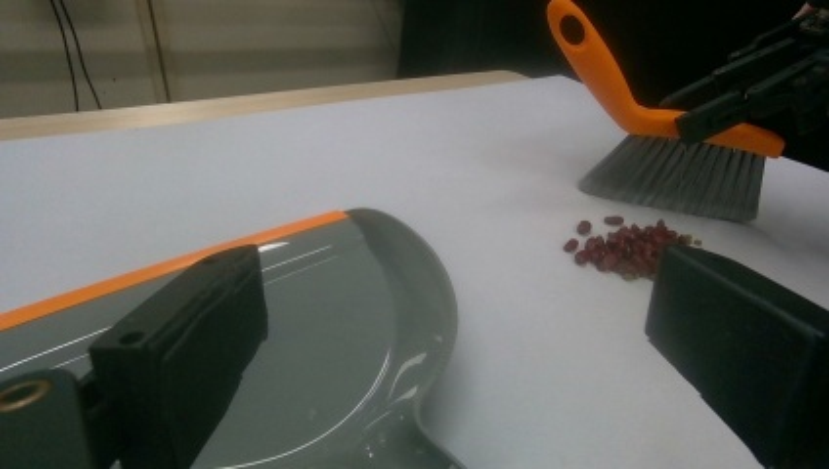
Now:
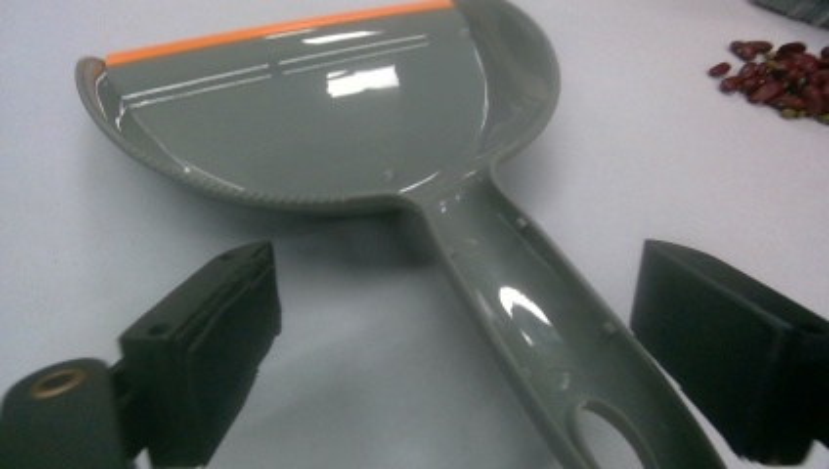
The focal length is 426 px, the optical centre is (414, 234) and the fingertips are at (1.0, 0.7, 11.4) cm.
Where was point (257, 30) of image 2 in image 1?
[164, 265]
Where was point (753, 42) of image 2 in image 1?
[588, 220]
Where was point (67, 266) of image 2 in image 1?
out of view
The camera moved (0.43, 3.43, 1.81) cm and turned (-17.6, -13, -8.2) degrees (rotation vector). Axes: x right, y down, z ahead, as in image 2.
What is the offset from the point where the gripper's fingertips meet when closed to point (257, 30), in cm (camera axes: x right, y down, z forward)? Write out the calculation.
Match in image 1: (164, 265)
Lens distortion: small
With the camera's turn undone = (164, 265) rotated by (17.6, 13, 8.2) degrees = (282, 108)
Shift in y = 108 - 30 = 78 px
Pixels from centre = 108 - 234 = -126 px
Depth = (focal length * move down - pixels from centre * move ahead) / shift = (426 * 3.43 - (-126) * 1.81) / 78 = (1461.18 - (-228.06)) / 78 = 1689.24 / 78 = 21.7 cm
Right of the camera = (x - centre x) * depth / focal length = (257 - 414) * 21.7 / 426 = -8.0 cm
Down from the camera = (y - centre y) * depth / focal length = (30 - 234) * 21.7 / 426 = -10.4 cm
Offset = (right, down, depth) - fingertips = (-8.0, -10.4, 21.7) - (1.0, 0.7, 11.4) = (-9.0, -11.1, 10.3) cm
If I closed now, would that point be between the fingertips? no
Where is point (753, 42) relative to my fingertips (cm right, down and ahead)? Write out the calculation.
Match in image 1: (588, 220)
Lens distortion: small
With the camera's turn undone = (588, 220) rotated by (17.6, 13, 8.2) degrees = (740, 110)
Shift in y = 110 - 42 = 68 px
Pixels from centre = 110 - 234 = -124 px
Depth = (focal length * move down - pixels from centre * move ahead) / shift = (426 * 3.43 - (-124) * 1.81) / 68 = (1461.18 - (-224.44)) / 68 = 1685.62 / 68 = 24.8 cm
Right of the camera ≈ 20.0 cm
Down from the camera ≈ -11.3 cm
Offset = (right, down, depth) - fingertips = (20.0, -11.3, 24.8) - (1.0, 0.7, 11.4) = (19.0, -12.0, 13.4) cm
If I closed now, would that point be between the fingertips? no
